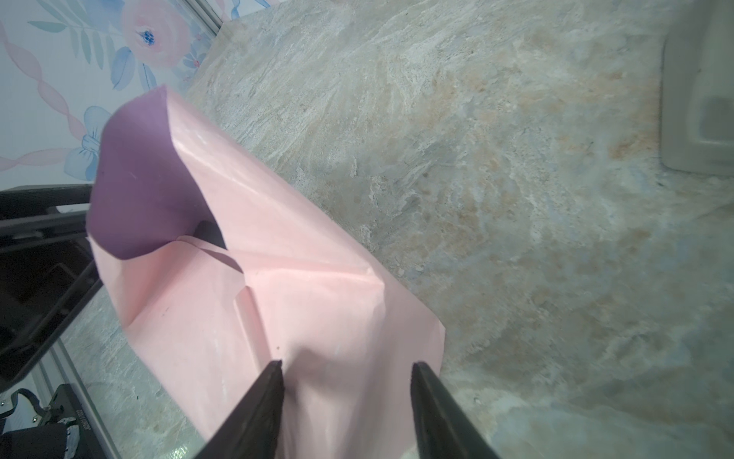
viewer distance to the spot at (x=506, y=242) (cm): 19.5
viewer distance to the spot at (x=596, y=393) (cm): 14.9
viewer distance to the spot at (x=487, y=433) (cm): 16.4
